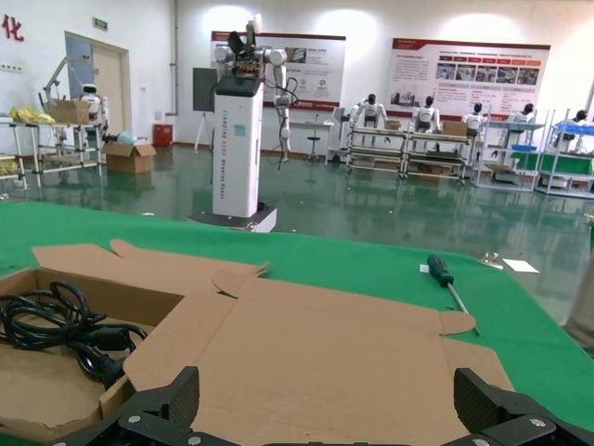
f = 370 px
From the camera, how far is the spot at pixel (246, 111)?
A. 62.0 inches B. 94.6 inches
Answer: B
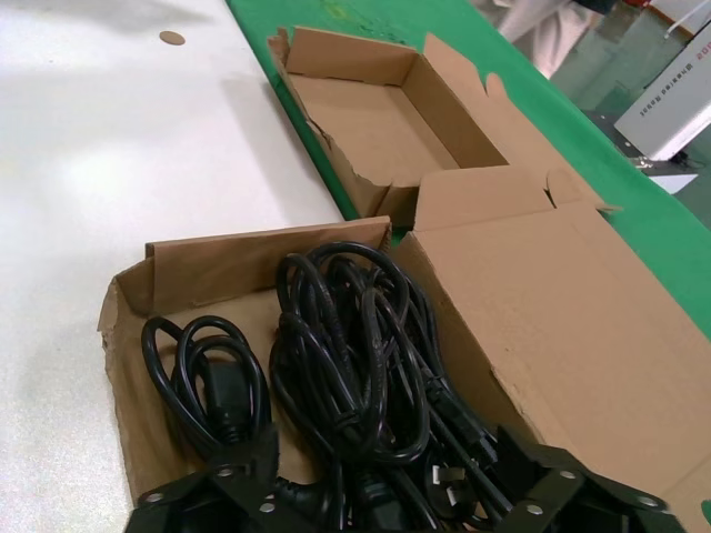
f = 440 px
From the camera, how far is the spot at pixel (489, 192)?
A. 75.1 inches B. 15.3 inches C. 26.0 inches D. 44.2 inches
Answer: B
